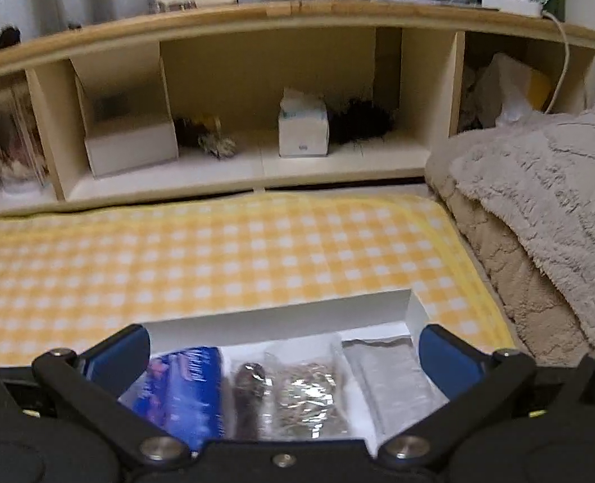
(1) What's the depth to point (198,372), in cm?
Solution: roughly 36.8 centimeters
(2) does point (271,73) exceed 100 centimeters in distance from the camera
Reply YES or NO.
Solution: NO
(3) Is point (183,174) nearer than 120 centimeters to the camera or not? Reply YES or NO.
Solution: YES
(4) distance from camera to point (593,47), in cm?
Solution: roughly 60.7 centimeters
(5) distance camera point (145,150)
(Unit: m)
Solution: roughly 0.737 meters
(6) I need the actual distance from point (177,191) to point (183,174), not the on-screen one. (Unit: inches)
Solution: roughly 1.8 inches
